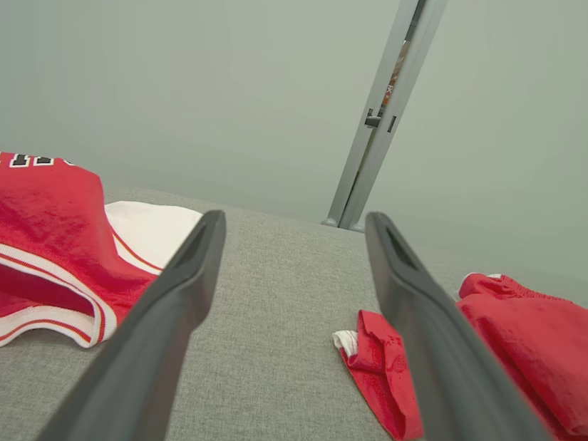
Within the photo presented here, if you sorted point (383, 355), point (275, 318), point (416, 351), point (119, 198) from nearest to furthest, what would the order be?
point (416, 351) < point (383, 355) < point (275, 318) < point (119, 198)

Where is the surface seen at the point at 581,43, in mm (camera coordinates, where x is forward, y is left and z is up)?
(663, -566, 349)

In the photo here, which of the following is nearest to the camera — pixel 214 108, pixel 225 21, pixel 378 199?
pixel 225 21

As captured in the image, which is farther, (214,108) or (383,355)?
(214,108)

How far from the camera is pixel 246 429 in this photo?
21.6 centimetres

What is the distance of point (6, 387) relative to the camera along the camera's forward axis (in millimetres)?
196

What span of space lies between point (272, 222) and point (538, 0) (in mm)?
659

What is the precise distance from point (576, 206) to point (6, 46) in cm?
126.4

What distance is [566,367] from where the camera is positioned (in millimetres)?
255

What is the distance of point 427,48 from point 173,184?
1.907ft

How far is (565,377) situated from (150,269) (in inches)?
12.99

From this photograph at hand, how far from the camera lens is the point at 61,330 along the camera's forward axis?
0.221 meters

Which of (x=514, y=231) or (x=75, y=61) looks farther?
(x=514, y=231)

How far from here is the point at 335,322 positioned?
31.3 cm

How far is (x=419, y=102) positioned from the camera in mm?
700

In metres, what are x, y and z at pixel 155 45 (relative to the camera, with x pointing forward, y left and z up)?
(0.620, 0.257, 0.325)

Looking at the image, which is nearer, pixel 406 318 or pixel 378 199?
pixel 406 318

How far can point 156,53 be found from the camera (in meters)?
0.626

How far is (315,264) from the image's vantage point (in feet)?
1.265

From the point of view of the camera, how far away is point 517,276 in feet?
1.687

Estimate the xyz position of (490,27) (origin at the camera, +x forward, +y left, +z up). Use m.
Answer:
(0.642, -0.372, 0.365)
